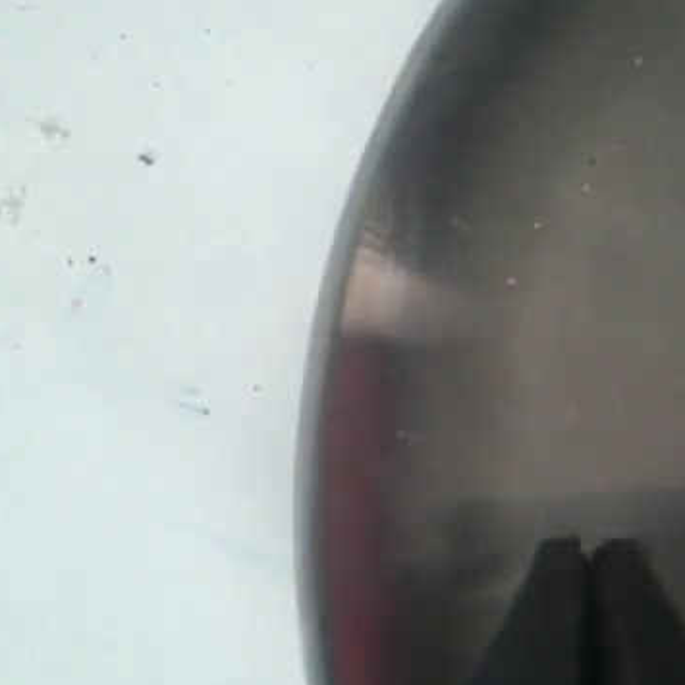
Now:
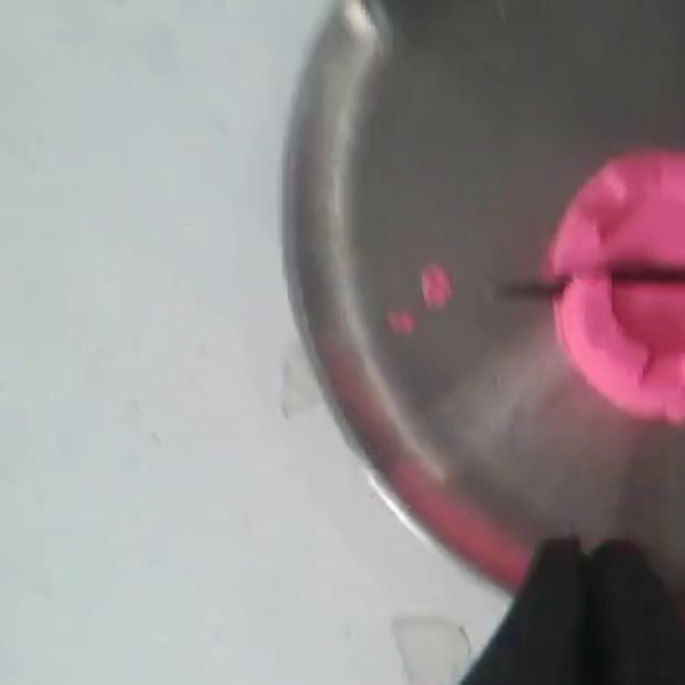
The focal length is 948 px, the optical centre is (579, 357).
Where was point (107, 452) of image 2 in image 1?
out of view
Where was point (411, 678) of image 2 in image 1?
out of view
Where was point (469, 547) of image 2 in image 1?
out of view
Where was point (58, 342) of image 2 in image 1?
out of view
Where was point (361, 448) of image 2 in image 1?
out of view
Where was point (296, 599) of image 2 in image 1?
out of view
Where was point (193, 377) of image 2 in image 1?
out of view
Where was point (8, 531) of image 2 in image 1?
out of view
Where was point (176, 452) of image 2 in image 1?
out of view
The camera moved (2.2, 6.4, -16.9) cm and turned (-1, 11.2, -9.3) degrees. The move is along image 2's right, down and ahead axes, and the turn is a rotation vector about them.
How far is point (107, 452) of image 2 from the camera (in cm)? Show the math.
Same point in image 1: out of view, so can't triangulate
Estimated depth ≈ 29.5 cm
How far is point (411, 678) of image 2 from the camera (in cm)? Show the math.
Same point in image 1: out of view, so can't triangulate
Estimated depth ≈ 29.4 cm
